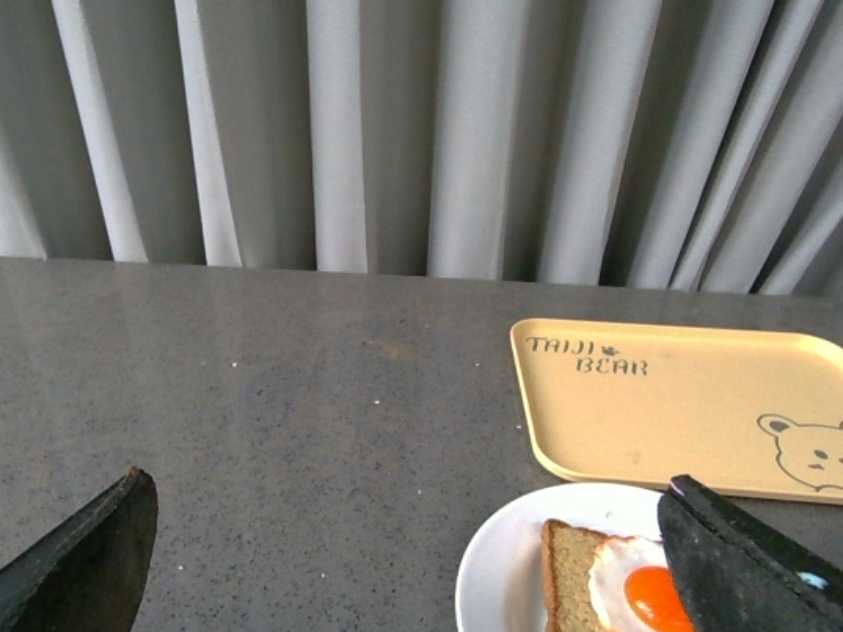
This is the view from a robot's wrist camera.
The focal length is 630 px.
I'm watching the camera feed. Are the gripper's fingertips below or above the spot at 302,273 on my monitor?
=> below
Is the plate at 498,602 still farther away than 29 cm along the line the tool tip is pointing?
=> no
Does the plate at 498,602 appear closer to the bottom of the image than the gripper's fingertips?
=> yes
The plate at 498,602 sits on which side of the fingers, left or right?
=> right
